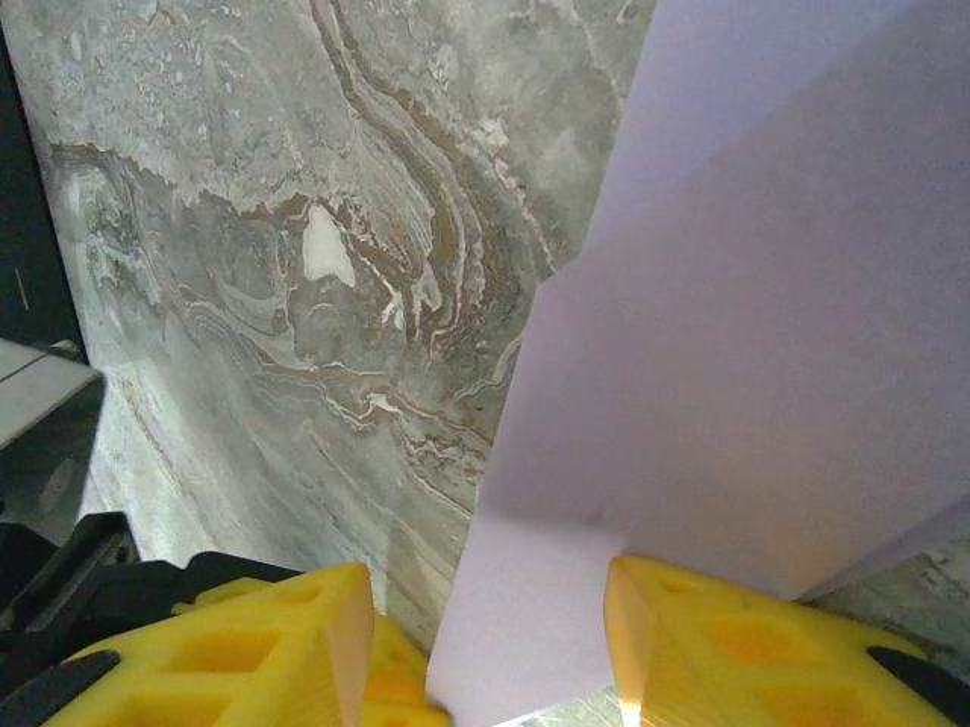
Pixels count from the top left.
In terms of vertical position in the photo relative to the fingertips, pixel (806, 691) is further down.
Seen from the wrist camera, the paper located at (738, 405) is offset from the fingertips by 3.0 cm right.
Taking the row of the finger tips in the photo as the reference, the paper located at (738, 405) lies above it.
